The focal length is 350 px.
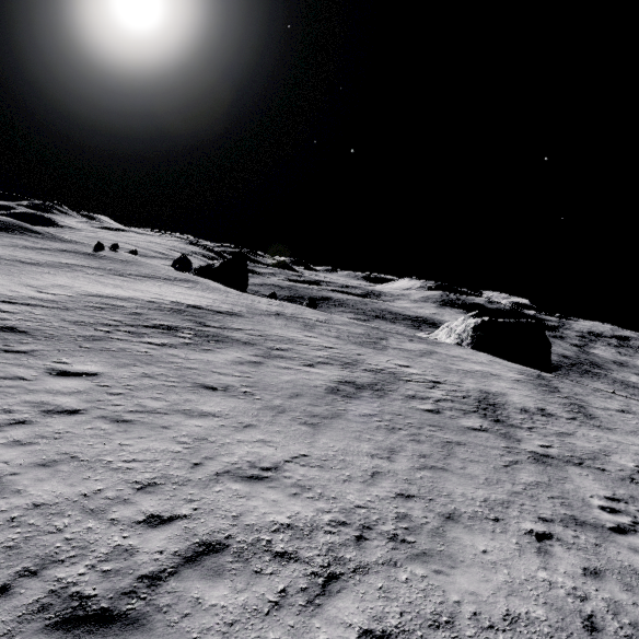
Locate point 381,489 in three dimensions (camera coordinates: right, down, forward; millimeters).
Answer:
(1605, 4457, 9108)

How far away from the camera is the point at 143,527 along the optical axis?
20.3 feet

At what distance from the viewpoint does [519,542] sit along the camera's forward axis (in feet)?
26.8

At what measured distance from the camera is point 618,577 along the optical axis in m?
7.73

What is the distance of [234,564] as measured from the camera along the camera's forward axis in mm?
5859

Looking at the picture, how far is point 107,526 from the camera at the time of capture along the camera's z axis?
604 centimetres

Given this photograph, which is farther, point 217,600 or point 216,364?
point 216,364

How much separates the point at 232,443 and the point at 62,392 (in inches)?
222

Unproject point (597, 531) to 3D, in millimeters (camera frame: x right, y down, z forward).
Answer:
(7443, 5688, 9417)

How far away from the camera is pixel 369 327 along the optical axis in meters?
40.8

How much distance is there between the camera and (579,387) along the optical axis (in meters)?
30.7

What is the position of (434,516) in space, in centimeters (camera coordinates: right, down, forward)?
(277, 478, 843)

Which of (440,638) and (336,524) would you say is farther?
(336,524)

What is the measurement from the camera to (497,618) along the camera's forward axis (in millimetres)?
5941

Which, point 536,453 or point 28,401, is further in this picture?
point 536,453

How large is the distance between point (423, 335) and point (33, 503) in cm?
5632

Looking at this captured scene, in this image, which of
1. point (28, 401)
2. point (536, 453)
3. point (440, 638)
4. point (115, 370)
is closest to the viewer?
point (440, 638)

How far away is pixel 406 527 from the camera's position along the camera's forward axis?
779 cm

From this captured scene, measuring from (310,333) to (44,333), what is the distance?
61.0ft

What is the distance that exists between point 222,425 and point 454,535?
6.88 metres

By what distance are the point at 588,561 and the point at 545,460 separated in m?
6.25

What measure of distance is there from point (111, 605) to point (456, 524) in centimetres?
716

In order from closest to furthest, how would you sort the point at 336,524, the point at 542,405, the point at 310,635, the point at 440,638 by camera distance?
the point at 310,635, the point at 440,638, the point at 336,524, the point at 542,405
